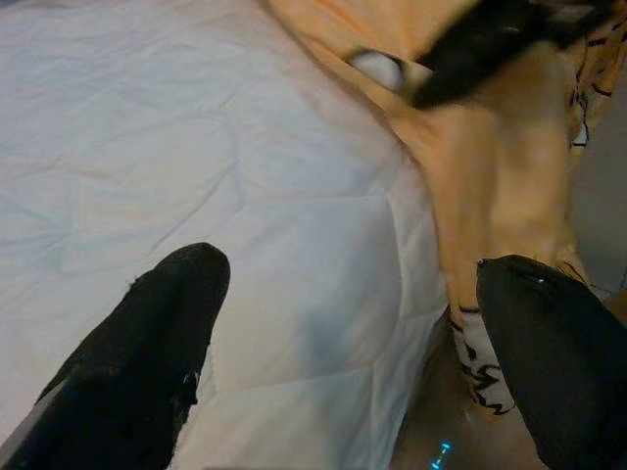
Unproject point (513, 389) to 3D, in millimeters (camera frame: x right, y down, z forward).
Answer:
(41, 32, 83)

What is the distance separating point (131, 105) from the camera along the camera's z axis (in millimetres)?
287

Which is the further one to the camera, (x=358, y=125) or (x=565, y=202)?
(x=565, y=202)

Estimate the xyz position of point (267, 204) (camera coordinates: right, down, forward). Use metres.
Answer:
(-0.029, -0.018, 0.233)

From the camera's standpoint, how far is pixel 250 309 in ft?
0.688

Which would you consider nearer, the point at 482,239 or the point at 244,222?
the point at 244,222

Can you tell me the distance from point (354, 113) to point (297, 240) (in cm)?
9.1

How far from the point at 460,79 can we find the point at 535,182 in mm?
102

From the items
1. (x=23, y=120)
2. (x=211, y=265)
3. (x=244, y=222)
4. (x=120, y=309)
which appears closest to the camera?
(x=120, y=309)

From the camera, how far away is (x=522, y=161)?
0.902ft

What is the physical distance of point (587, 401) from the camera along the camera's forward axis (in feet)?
0.207

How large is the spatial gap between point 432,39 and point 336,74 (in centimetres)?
6.6

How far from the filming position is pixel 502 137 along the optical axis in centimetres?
26.8

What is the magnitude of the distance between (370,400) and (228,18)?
292 mm

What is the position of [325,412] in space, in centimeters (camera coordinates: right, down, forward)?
(0.4, 8.9, 20.0)

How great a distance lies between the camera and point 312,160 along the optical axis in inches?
9.49

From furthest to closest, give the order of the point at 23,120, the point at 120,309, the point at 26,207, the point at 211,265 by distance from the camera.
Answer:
the point at 23,120, the point at 26,207, the point at 211,265, the point at 120,309

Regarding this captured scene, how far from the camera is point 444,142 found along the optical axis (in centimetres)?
25.1

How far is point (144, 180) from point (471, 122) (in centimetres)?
21.2

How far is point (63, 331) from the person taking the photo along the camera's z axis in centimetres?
21.8

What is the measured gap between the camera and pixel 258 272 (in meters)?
0.217

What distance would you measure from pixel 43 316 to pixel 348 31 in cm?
25.7

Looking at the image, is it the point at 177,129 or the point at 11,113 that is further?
the point at 11,113
